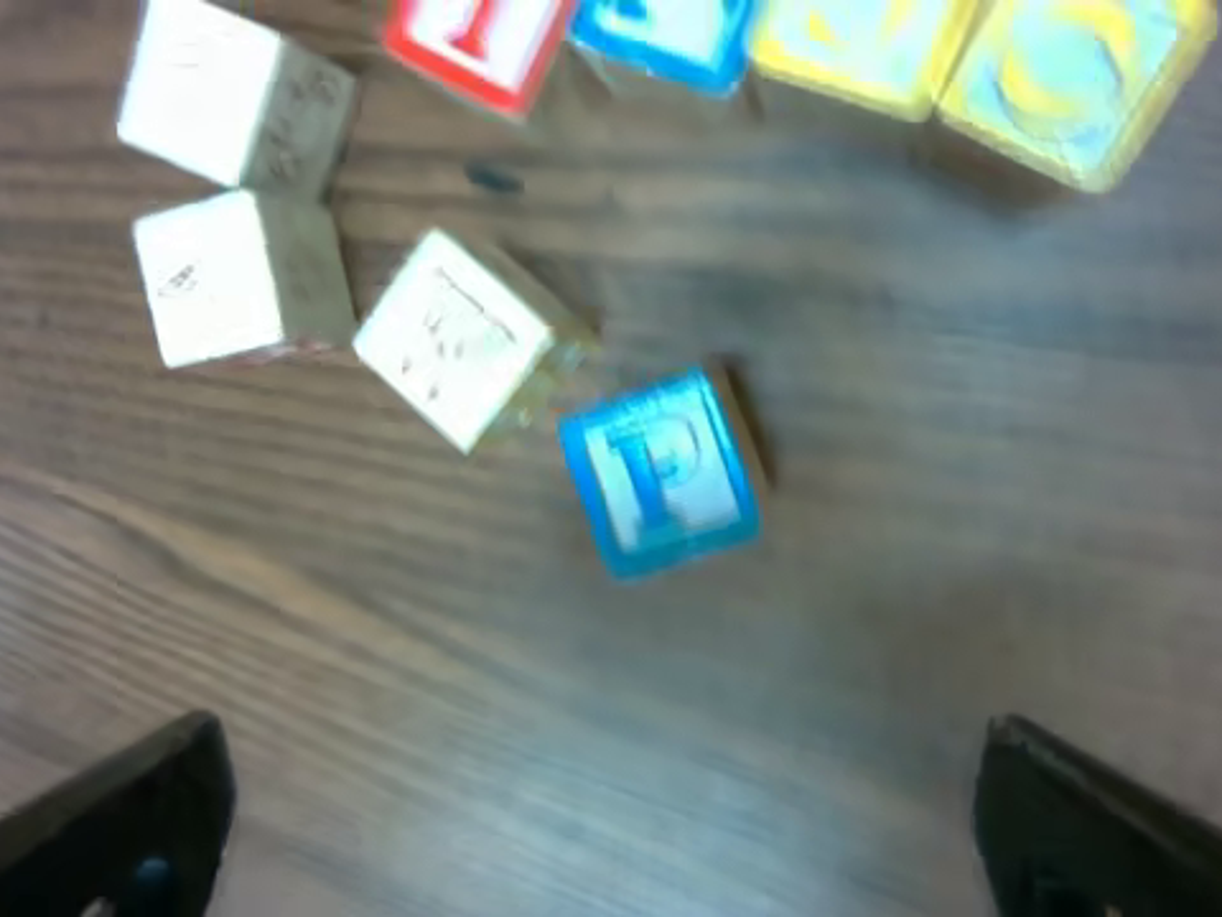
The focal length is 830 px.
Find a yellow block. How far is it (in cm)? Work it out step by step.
Location: (864, 52)
Edge pixels: (754, 61), (953, 61)
Size in the image = 953 - 754 = 199 px
True size ≈ 3.0 cm
Distance = focal length · true size / size in the image = 830 · 3.0 / 199 = 12.5 cm
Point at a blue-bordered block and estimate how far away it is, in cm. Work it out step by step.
Location: (660, 447)
Edge pixels: (637, 393), (696, 555)
Size in the image = √((696 - 637)² + (555 - 393)²) = 172 px
True size ≈ 3.1 cm
Distance = focal length · true size / size in the image = 830 · 3.1 / 172 = 15.0 cm
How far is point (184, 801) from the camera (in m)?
0.084
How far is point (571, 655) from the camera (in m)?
0.187
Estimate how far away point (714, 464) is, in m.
0.144
